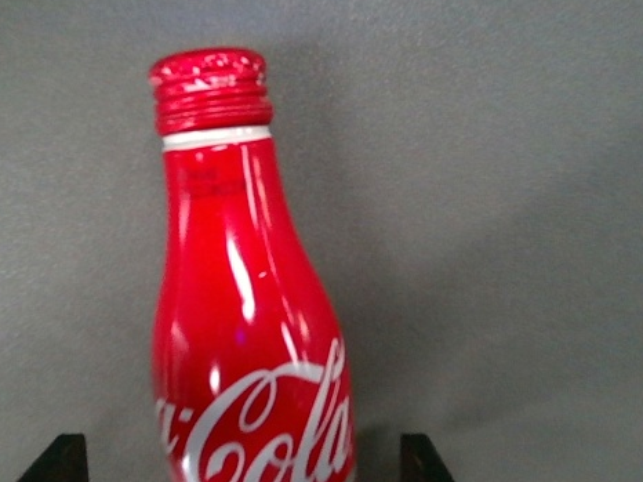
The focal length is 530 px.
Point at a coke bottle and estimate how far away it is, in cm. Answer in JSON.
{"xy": [247, 350], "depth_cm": 11.4}
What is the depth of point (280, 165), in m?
0.153
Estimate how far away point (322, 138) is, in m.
0.152
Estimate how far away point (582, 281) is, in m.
0.158
